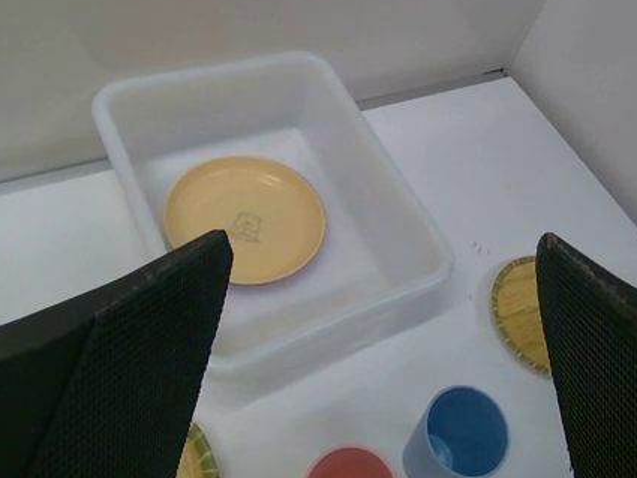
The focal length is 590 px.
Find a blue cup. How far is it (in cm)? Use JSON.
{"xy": [463, 438], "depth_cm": 62.3}
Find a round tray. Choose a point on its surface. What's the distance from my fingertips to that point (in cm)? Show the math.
Where the fingertips would meet: at (379, 240), depth: about 14.9 cm
Round tray: at (516, 312), depth: about 79.5 cm
Ahead = object depth - fingertip depth = 79.5 - 14.9 = 64.6 cm
Right of the fingertips: about 15.9 cm
Down from the fingertips: about 16.9 cm
Total distance = sqrt(ahead^2 + right^2 + down^2) = sqrt(64.6^2 + 15.9^2 + 16.9^2) = 68.6 cm
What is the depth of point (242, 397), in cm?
64.5
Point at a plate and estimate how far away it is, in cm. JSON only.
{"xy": [245, 219], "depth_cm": 76.5}
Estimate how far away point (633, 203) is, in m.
1.000
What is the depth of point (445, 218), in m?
0.879
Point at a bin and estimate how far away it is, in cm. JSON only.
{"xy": [426, 259], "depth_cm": 71.2}
